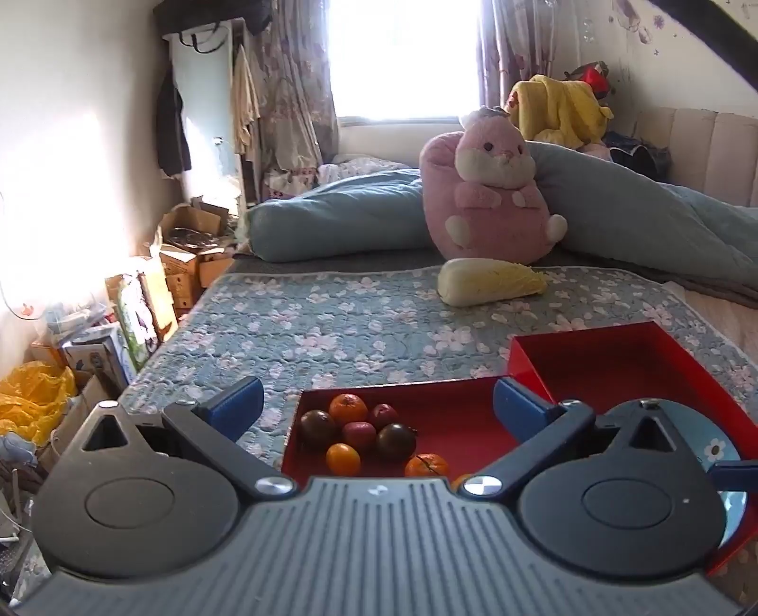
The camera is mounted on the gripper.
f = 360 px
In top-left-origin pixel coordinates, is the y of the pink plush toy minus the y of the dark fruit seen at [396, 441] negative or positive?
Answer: negative
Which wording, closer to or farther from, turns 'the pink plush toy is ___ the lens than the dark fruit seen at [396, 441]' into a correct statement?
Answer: farther from
